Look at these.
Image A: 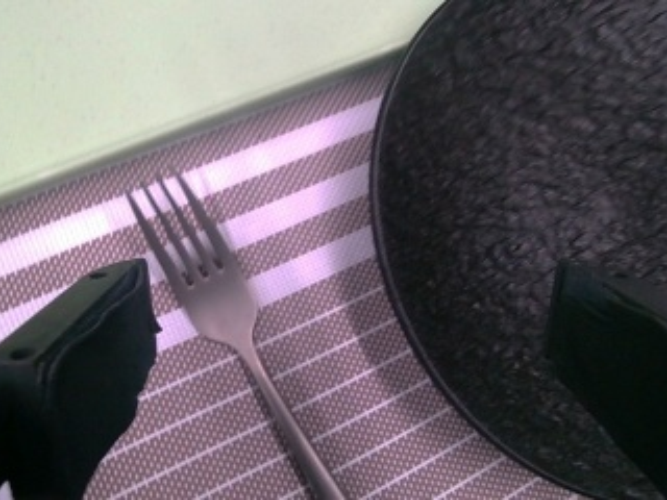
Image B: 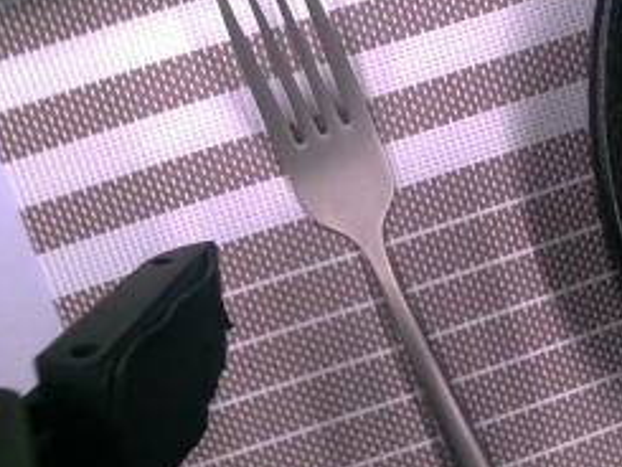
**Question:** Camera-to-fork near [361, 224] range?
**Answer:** I'd estimate 13.5 cm.

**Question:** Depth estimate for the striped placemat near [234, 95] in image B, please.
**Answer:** The striped placemat near [234, 95] in image B sits about 13.7 cm away.

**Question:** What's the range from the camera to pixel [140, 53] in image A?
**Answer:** I'd say 16.4 cm.

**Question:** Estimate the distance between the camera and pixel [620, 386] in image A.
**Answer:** 7.8 cm or so.

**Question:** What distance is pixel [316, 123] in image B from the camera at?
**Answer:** It's roughly 13.6 cm from the lens.

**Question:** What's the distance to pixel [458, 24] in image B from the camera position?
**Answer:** I'd say 13.1 cm.

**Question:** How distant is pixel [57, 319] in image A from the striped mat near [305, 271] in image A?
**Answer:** I'd say 10.6 cm.

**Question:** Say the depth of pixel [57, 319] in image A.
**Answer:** The camera is 6.5 cm from pixel [57, 319] in image A.

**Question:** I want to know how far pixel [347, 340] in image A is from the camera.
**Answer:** I'd say 16.7 cm.

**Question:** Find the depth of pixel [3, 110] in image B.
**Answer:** Depth: 14.1 cm.

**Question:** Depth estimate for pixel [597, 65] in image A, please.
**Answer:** I'd say 19.0 cm.

